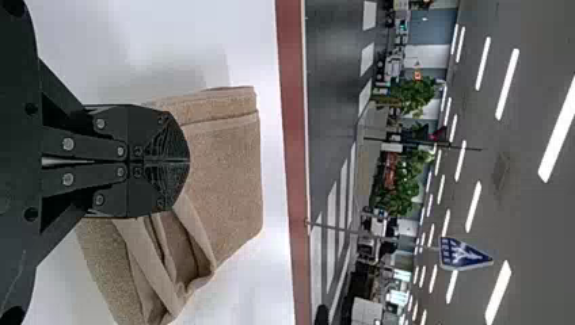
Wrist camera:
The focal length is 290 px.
What depth would a depth sensor at the camera report for the blue-and-white sign? 3.03 meters
Before the grasp: does the blue-and-white sign fit within a 0.3 meters grip aperture? (yes/no) no
